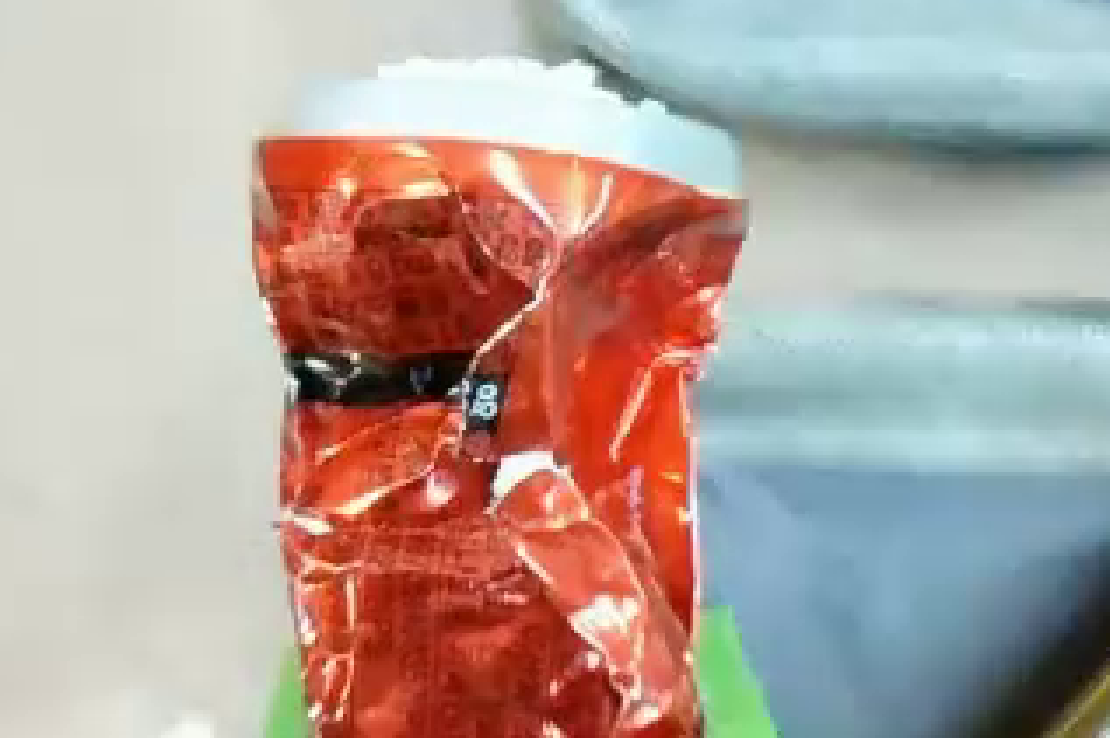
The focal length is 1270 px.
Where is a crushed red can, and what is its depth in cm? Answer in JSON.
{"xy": [498, 250], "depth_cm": 10.5}
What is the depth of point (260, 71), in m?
0.322
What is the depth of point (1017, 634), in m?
0.322
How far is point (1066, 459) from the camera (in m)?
0.315
